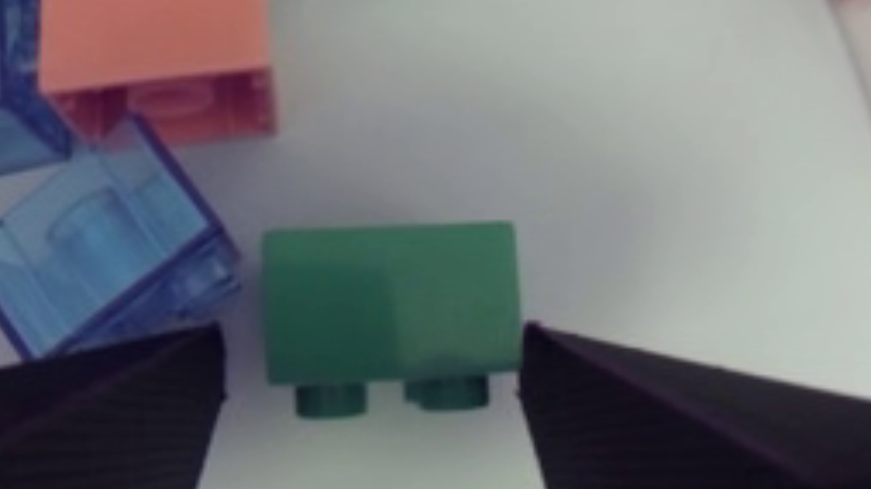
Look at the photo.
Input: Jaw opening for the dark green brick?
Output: roughly 2.2 centimeters
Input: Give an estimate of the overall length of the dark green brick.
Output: roughly 3.7 centimeters
